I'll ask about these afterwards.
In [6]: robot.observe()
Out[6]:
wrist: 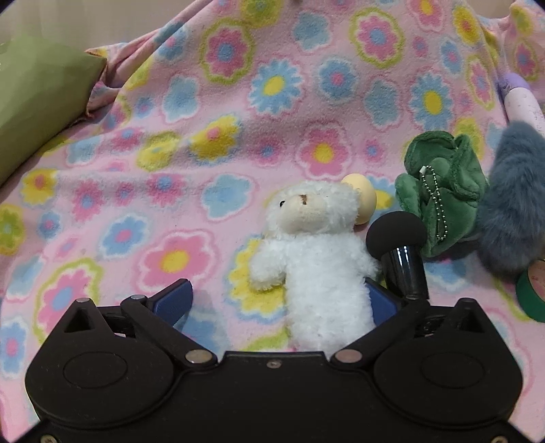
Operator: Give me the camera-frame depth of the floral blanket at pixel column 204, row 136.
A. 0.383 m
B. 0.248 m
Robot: B. 0.248 m
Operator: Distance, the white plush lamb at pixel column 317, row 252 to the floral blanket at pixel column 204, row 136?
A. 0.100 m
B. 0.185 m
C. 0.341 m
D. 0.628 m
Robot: B. 0.185 m
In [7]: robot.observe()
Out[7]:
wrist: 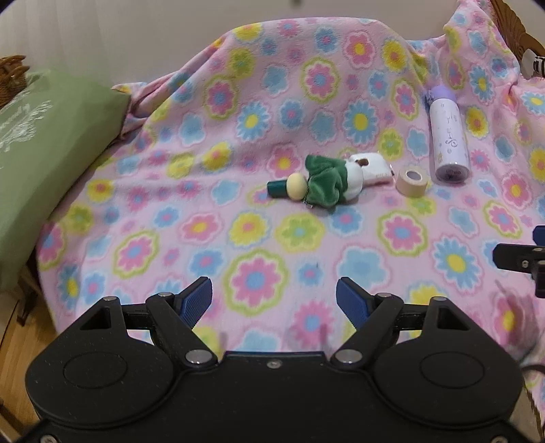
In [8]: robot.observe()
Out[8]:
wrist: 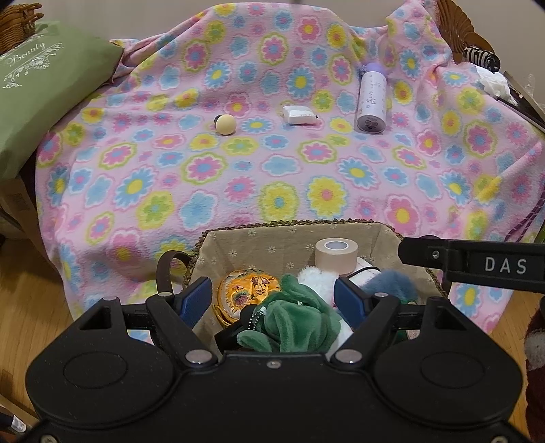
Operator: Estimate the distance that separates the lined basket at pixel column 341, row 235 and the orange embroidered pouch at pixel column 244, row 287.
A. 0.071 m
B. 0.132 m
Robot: B. 0.132 m
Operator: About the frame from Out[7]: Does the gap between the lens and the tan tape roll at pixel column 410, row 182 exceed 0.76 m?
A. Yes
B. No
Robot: B. No
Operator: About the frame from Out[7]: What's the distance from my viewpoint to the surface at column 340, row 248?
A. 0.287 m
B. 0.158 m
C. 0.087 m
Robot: A. 0.287 m
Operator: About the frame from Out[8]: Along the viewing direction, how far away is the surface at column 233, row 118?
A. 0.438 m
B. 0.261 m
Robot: A. 0.438 m
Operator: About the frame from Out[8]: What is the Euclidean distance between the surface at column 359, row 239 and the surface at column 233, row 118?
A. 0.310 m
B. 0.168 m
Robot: A. 0.310 m
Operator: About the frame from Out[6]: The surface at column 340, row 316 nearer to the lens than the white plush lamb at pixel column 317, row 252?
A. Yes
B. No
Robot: A. Yes
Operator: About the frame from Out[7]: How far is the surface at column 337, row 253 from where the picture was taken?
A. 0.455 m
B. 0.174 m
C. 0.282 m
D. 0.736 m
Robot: C. 0.282 m
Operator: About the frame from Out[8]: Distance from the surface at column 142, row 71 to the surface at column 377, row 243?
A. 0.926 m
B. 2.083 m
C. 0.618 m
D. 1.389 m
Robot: C. 0.618 m
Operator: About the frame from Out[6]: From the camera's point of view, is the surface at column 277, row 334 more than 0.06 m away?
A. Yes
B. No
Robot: A. Yes
